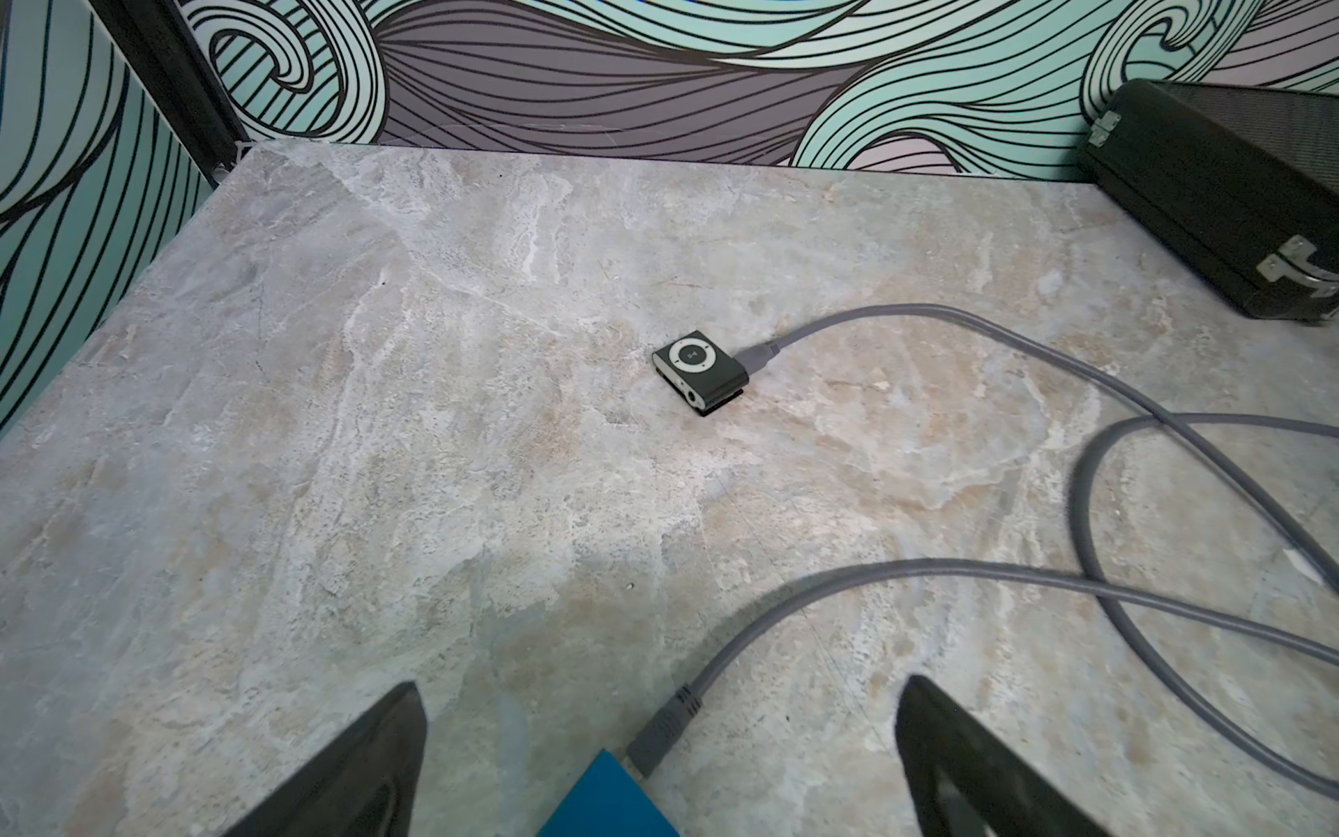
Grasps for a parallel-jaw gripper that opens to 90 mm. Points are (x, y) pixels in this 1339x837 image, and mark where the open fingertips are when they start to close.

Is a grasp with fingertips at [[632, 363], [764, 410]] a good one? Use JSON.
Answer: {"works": true}

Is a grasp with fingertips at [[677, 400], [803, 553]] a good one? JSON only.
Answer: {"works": false, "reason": "finger_hits_object"}

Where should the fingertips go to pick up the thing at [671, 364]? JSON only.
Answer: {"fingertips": [[659, 442], [735, 331]]}

